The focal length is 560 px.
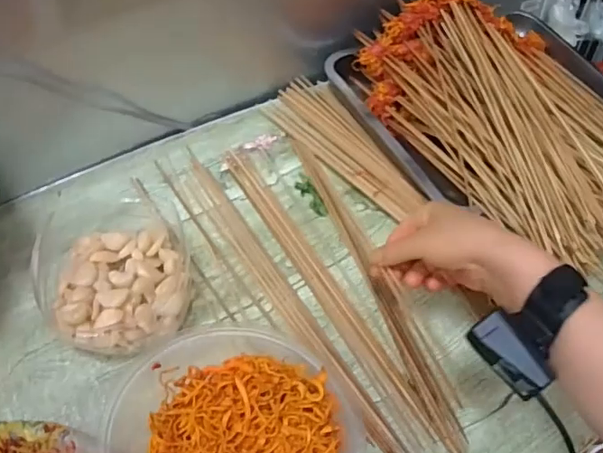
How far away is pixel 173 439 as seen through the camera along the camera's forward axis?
14.62 inches

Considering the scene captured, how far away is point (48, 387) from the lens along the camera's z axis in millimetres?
473

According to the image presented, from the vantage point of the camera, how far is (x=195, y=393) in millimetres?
388

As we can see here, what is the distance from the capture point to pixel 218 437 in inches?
14.45

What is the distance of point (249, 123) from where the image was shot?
0.673 m

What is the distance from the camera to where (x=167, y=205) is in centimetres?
59.3

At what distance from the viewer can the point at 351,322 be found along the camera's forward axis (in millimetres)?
524

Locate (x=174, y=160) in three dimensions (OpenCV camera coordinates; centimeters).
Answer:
(-14.7, -7.7, 63.5)

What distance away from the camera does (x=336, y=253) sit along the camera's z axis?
1.863 feet

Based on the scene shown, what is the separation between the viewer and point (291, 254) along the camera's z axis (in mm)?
566
